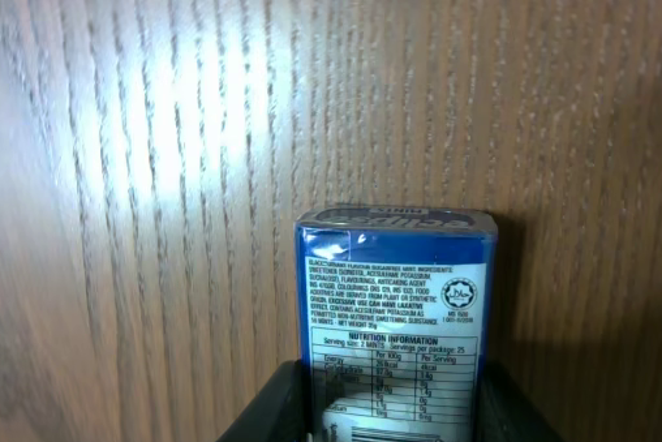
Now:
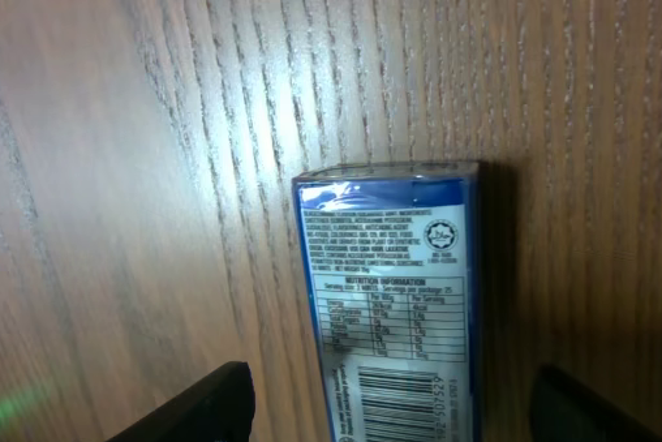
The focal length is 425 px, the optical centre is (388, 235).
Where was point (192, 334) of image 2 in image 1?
[37, 344]
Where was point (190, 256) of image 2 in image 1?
[43, 257]
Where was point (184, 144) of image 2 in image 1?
[45, 133]
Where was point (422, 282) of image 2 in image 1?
moved
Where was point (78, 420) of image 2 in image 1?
out of view
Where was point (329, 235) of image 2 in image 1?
moved
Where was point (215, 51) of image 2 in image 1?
[90, 38]
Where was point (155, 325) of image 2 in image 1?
out of view
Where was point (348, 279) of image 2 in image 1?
moved
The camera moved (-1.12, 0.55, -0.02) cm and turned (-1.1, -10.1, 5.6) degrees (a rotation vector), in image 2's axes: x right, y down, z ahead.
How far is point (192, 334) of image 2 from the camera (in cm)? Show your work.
In image 1: (37, 344)
Lens distortion: small
Corrected for the turn = (37, 344) rotated by (1.1, 10.1, -5.6) degrees = (159, 350)
Parallax in x = 159 − 192 = -33 px
Pixels from centre = 159 − 388 = -229 px
Depth = (focal length × move right − pixels from centre × move ahead) ÷ parallax = (425 × (-1.12) − (-229) × (-0.02)) ÷ (-33) = (-476 − 4.58) ÷ (-33) = -480.58 ÷ (-33) = 14.6 cm
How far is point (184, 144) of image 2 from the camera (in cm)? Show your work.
In image 1: (45, 133)
Lens distortion: small
Corrected for the turn = (45, 133) rotated by (1.1, 10.1, -5.6) degrees = (146, 163)
Parallax in x = 146 − 184 = -38 px
Pixels from centre = 146 − 388 = -242 px
Depth = (focal length × move right − pixels from centre × move ahead) ÷ parallax = (425 × (-1.12) − (-242) × (-0.02)) ÷ (-38) = (-476 − 4.84) ÷ (-38) = -480.84 ÷ (-38) = 12.7 cm
